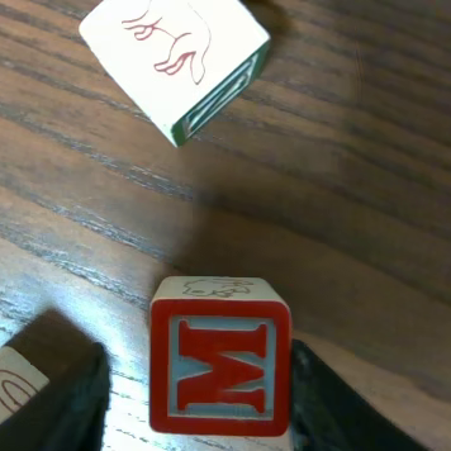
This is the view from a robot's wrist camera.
Measured from the fingertips in the gripper frame, the red block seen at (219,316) lies 1 cm right, 2 cm up and 0 cm back.
